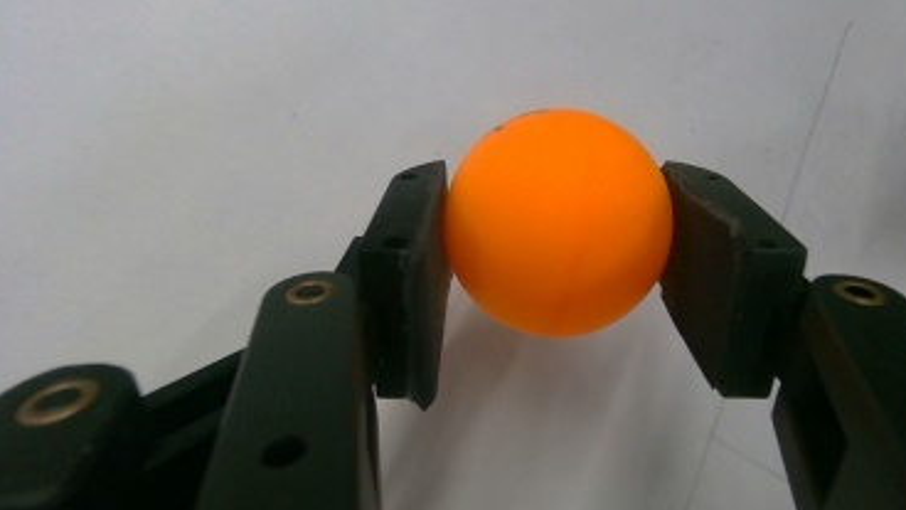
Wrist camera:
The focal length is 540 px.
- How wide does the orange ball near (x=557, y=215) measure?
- 40 millimeters.
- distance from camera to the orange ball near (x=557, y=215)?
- 87 millimeters.
